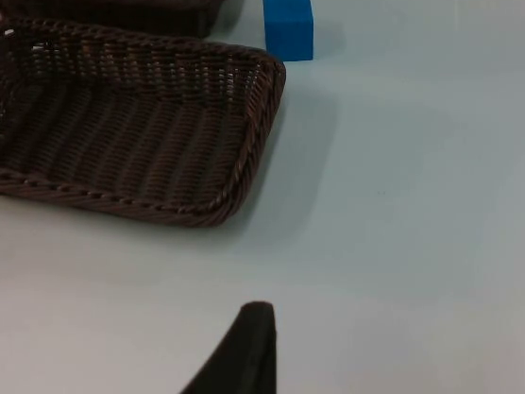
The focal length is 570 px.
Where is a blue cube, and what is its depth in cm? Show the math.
Pixel: (288, 25)
Edges: (263, 28), (313, 26)
Apparent size = √((313 - 263)² + (28 - 26)²) = 50 px
True size ≈ 5.0 cm
Depth = focal length · true size / apparent size = 570 · 5.0 / 50 = 57.0 cm
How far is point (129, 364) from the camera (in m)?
0.394
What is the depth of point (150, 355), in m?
0.398
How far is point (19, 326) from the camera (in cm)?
41.2
